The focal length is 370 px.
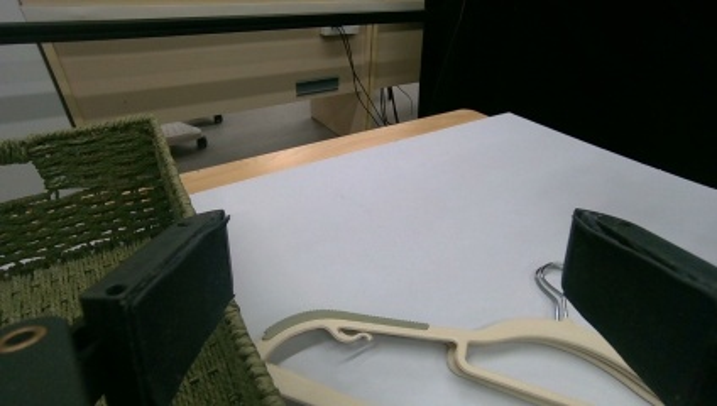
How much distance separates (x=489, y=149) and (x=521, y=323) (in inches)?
13.52

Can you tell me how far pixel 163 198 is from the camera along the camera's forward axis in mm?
358

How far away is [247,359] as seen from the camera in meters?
0.134

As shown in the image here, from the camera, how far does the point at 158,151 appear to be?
288mm

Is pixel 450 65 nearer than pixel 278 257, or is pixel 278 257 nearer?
pixel 278 257

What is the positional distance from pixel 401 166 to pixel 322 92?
4.116 feet

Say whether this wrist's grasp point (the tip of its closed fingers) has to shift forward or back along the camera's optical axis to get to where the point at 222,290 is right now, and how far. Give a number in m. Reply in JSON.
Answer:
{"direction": "back", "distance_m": 0.028}

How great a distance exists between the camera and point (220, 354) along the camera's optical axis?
0.251 metres

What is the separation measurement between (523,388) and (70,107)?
1464 mm

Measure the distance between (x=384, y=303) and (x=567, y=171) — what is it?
1.224 feet

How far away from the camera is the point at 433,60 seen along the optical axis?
1.507 metres

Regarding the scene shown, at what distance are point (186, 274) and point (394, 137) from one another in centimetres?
60.1

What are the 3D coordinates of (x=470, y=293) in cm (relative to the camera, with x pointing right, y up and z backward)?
(9.8, -7.9, -32.2)

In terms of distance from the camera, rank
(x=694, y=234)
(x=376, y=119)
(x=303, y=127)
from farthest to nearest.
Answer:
(x=303, y=127)
(x=376, y=119)
(x=694, y=234)

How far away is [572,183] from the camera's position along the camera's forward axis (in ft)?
1.624

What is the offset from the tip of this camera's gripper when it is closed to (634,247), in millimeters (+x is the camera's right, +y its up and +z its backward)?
(45, -1, 41)

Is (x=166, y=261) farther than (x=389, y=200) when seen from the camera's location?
No

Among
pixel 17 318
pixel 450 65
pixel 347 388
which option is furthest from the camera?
pixel 450 65

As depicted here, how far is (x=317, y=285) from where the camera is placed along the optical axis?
0.323 m

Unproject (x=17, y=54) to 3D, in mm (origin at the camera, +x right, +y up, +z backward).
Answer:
(-951, 413, -1018)

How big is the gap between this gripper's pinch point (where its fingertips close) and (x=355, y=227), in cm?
28.3

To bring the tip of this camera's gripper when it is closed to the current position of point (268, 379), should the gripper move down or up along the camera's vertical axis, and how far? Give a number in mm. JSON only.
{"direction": "down", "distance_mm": 55}

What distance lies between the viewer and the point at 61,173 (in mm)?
300

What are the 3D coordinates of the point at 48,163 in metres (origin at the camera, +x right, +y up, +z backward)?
(-0.249, 0.032, -0.292)

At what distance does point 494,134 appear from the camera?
2.062 ft

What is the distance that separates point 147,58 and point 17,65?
1.104 feet

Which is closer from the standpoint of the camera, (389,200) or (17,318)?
(17,318)
